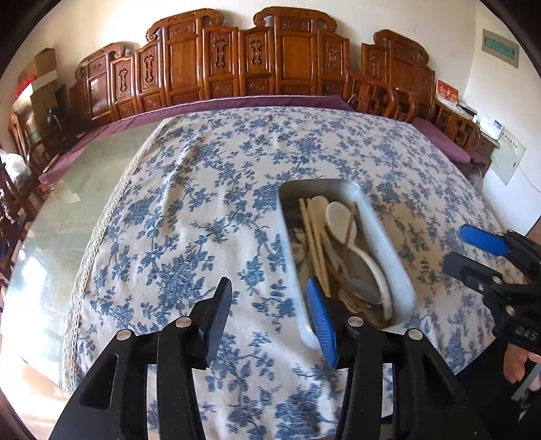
Operator: Would you say the point at 206,178 is behind the point at 309,353, depth-wise, from the camera's view?
A. No
B. Yes
Robot: B.
Operator: The point at 115,112: more than 70 inches from the lens or not?
A. No
B. Yes
Robot: A.
Operator: Checking: how far is the point at 106,269 from my camera right now?
A. 53 inches
B. 30 inches
C. 9 inches
D. 17 inches
Robot: C.
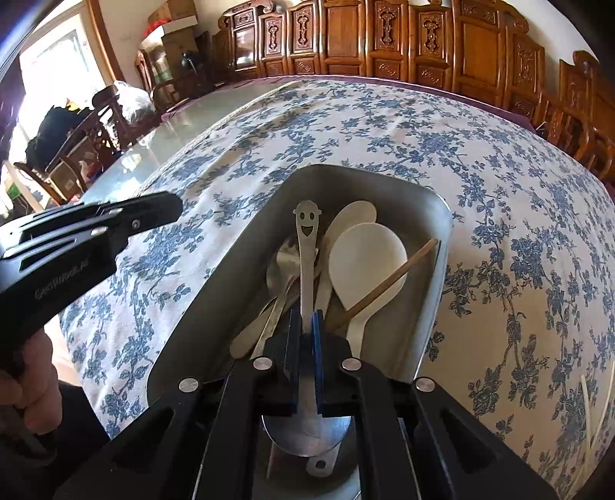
Operator: Would you say the point at 452,194 is behind the point at 426,260, depth-wise, from the camera's view?
A. No
B. Yes
Robot: B.
Operator: The point at 231,211: more than 5.6 inches from the lens or not?
A. No
B. Yes
Robot: B.
Operator: Checking: how far is the point at 243,265 from my camera right now?
A. 23 inches
B. 43 inches
C. 12 inches
D. 6 inches
Robot: D.
